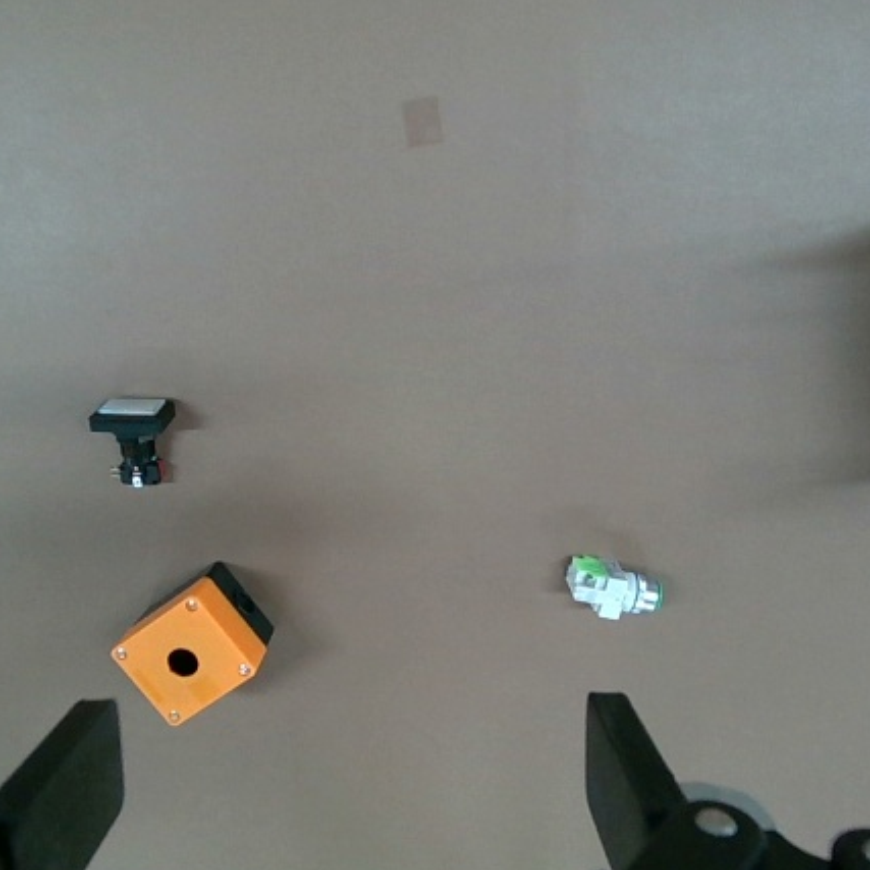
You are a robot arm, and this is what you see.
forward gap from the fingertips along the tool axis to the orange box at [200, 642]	14.2 inches
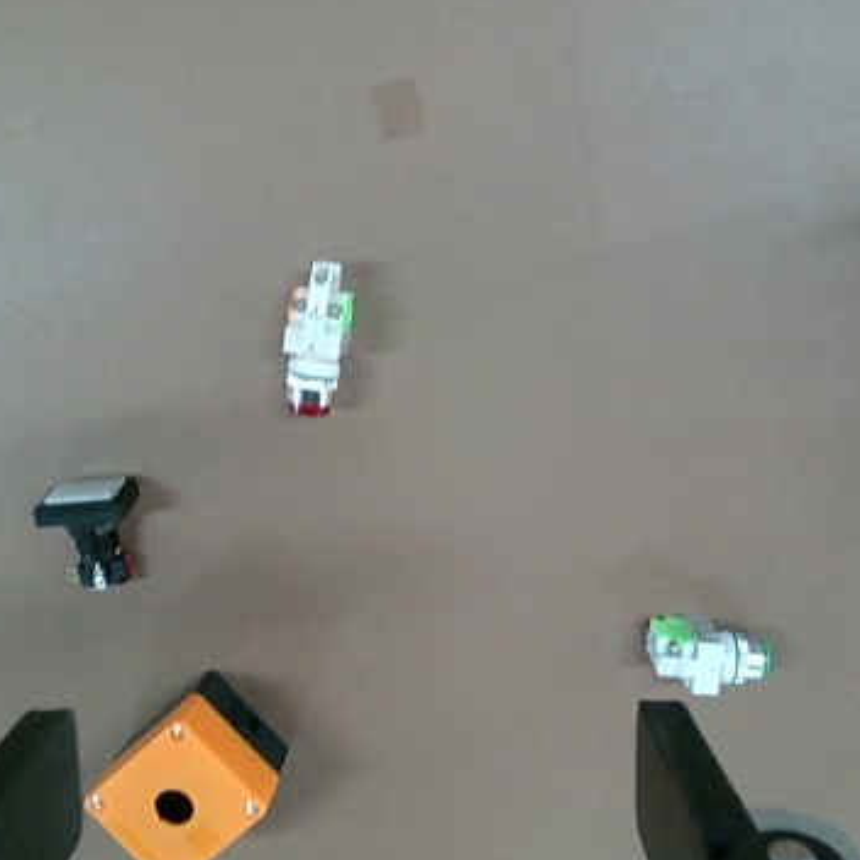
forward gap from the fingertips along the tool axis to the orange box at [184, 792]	13.0 inches
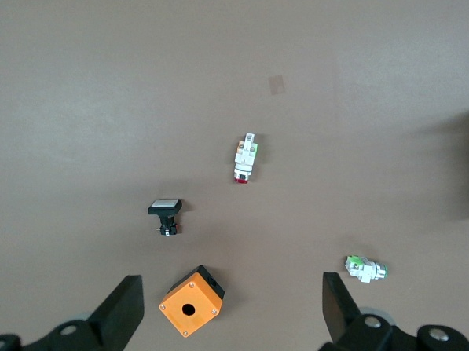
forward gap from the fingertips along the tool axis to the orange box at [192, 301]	12.4 inches
